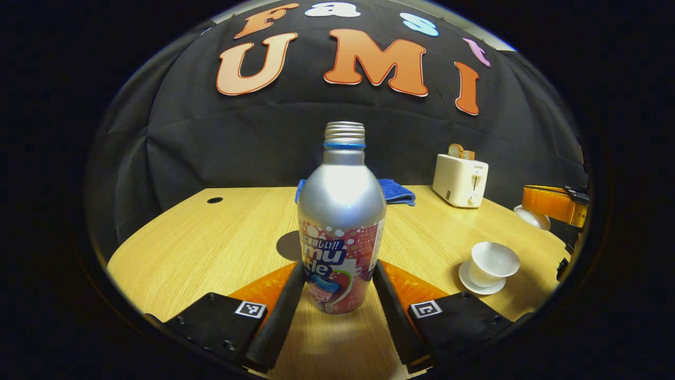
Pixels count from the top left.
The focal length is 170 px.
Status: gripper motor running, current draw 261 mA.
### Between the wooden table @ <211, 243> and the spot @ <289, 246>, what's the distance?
About 15.7 centimeters apart.

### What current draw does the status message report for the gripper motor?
The gripper motor's reported current draw is 261 mA.

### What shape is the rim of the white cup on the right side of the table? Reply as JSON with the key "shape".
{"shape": "round"}

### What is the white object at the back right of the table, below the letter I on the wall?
A white toaster

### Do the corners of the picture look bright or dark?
The corners of the picture are black, outside the rounded fisheye view.

